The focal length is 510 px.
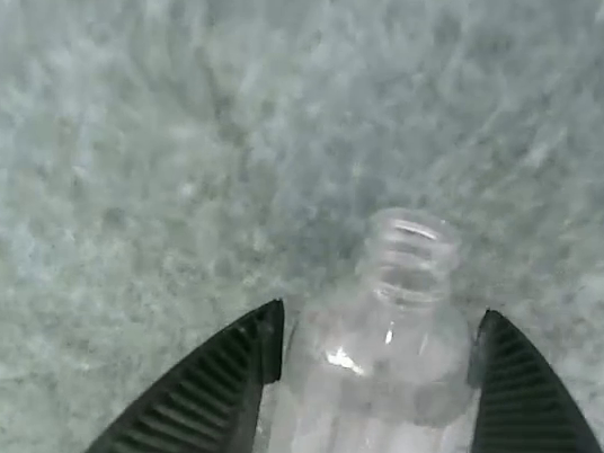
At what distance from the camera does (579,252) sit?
126 millimetres

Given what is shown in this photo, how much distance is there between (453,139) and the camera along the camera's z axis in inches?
4.66

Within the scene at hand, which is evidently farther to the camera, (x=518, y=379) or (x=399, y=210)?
(x=399, y=210)

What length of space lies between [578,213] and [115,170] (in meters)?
0.113

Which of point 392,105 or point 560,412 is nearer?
point 560,412

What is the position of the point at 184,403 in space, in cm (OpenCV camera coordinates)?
(-2.1, 3.2, 9.2)

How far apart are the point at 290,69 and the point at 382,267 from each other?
2.00 inches

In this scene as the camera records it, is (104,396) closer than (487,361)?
No

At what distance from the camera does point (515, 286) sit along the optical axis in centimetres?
13.0

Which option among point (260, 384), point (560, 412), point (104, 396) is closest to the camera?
point (560, 412)

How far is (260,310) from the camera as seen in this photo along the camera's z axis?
125 millimetres

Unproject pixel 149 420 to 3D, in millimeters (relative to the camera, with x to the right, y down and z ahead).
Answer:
(-26, 33, 87)

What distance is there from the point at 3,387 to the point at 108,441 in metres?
0.077

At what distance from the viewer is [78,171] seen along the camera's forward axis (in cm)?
12.3

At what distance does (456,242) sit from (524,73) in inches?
1.66

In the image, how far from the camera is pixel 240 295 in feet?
0.433

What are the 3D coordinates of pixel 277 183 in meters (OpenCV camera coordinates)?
(-0.006, -0.010, 0.122)

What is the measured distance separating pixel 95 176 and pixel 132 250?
0.020 m

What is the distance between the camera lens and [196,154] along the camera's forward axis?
0.396ft

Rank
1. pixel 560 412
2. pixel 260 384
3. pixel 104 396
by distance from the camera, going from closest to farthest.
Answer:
1. pixel 560 412
2. pixel 260 384
3. pixel 104 396

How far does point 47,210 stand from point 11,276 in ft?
0.068

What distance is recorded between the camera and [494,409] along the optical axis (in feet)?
0.298

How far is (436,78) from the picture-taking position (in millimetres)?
114
